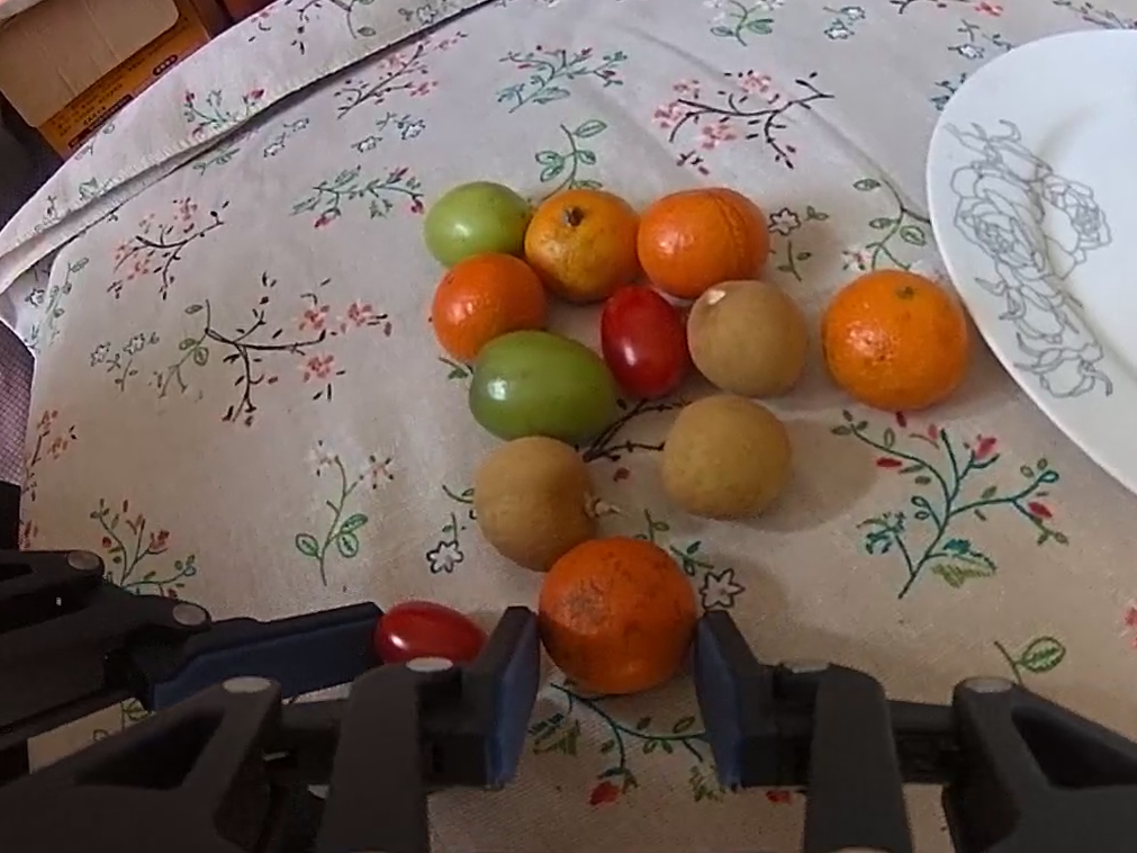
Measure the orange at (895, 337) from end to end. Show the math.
True size ≈ 3.2 cm
Edge pixels: (895, 270), (895, 411)
Size in pixels = 411 − 270 = 141 px
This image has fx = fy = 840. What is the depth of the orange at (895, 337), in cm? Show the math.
Depth = focal length × true size ÷ size in pixels = 840 × 3.2 ÷ 141 = 19.1 cm
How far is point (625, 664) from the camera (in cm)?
13.8
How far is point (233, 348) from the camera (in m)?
0.252
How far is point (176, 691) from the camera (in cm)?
13.9
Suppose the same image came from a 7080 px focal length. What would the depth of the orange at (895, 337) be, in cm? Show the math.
Depth = focal length × true size ÷ size in pixels = 7080 × 3.2 ÷ 141 = 160.7 cm
